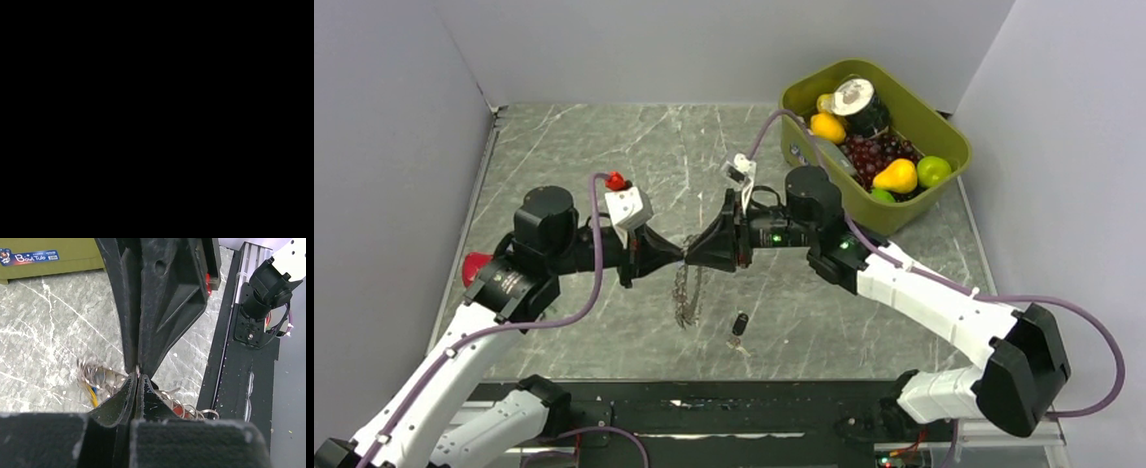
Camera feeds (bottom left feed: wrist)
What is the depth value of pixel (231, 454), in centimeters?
3.1 cm
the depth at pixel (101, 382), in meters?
0.425 m
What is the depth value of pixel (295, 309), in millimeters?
582 mm
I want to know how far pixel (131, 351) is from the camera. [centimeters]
15.4 cm
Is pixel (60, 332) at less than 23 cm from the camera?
no
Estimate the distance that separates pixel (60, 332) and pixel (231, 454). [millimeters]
492 mm
